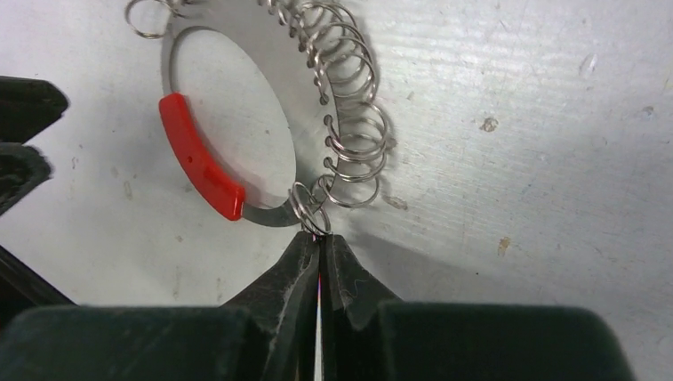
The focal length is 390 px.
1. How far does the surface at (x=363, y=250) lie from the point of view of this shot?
About 0.164 m
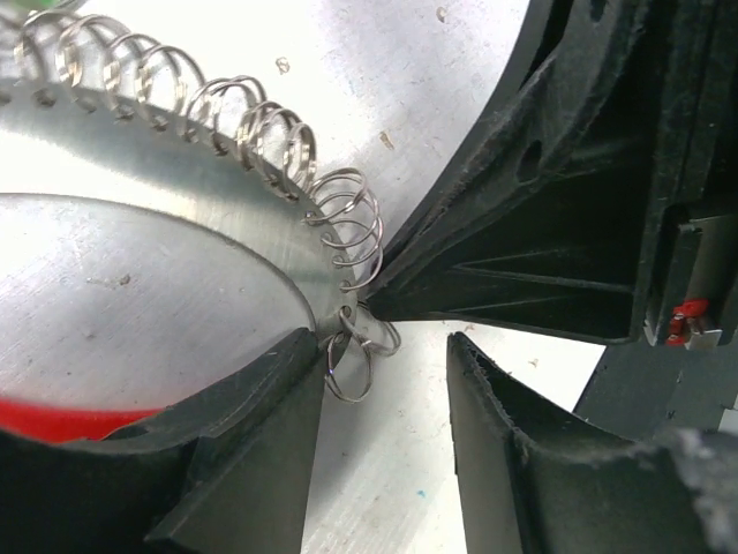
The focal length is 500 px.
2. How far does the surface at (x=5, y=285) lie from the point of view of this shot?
About 0.118 m
